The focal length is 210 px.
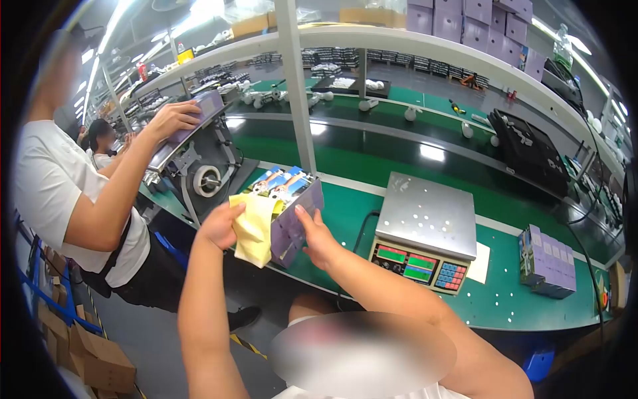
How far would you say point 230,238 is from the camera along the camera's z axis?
395mm

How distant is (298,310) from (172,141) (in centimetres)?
67.4

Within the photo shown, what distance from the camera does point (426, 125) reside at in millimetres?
952

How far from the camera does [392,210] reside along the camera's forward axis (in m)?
0.496

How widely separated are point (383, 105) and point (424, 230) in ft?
2.925

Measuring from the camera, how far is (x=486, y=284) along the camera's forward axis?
1.360ft

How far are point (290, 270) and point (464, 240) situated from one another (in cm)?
45.1

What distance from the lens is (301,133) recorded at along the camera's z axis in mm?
564

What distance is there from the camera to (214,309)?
29.6cm

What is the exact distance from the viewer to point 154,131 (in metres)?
0.339

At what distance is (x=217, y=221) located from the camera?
1.199 feet

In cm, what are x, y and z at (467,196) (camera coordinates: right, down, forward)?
(41.3, -3.3, 49.7)

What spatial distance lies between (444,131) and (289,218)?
38.54 inches

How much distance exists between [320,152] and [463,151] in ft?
3.063

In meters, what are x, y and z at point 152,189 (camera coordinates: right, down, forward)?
(-0.841, -0.089, 0.723)

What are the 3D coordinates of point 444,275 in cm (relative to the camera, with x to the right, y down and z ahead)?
(29.0, 16.5, 42.5)

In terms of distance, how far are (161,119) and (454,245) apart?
768mm

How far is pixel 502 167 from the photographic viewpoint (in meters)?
0.688
